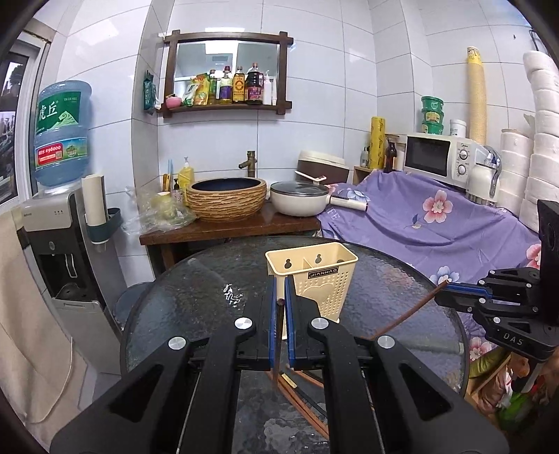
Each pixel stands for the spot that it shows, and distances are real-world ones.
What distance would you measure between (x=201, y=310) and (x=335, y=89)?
1.442m

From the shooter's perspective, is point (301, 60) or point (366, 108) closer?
point (301, 60)

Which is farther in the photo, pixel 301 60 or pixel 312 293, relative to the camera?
pixel 301 60

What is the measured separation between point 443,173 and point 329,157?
637mm

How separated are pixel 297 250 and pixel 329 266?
3.01 inches

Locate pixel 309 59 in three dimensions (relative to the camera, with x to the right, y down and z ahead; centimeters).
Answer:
(19.2, -106.2, 107.0)

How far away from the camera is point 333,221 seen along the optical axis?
0.965 m

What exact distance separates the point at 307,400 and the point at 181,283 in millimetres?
407

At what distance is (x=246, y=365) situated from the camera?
0.066 meters

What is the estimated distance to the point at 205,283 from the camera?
0.510 meters

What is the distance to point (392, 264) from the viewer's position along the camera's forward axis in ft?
1.968

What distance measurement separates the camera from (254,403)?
0.234m

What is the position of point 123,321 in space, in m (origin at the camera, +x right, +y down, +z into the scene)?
(-0.594, 0.368, 0.603)

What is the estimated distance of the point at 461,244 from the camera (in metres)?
0.625

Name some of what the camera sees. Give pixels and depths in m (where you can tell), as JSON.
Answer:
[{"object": "round glass bench", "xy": [196, 300]}, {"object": "cream utensil holder", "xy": [312, 276], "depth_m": 0.317}]

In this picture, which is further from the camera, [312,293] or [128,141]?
[128,141]

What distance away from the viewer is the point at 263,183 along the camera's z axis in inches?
38.29

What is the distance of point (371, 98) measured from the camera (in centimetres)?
127.4
